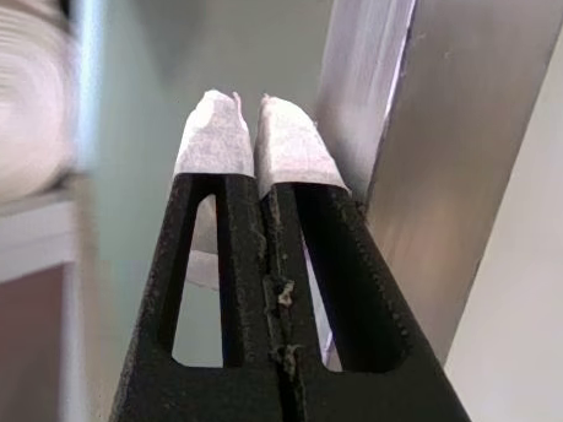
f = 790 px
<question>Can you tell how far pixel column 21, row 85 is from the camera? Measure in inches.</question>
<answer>27.4 inches or so.</answer>
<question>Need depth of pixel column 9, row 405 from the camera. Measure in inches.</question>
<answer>The camera is 33.7 inches from pixel column 9, row 405.</answer>
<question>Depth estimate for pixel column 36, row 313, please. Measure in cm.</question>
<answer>80.9 centimetres, roughly.</answer>
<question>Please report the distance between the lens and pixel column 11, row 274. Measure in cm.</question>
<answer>Estimated at 75.9 centimetres.</answer>
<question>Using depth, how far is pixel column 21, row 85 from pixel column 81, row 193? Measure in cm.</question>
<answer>Best guess: 11.6 centimetres.</answer>
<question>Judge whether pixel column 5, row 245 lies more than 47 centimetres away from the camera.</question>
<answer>yes</answer>
